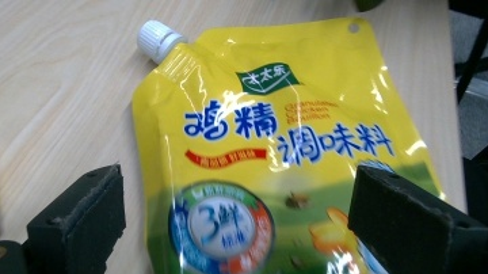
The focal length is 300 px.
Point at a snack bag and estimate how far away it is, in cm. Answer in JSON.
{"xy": [270, 107], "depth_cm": 14.7}
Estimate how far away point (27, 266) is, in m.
0.061
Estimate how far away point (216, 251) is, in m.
0.111
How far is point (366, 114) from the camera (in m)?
0.158
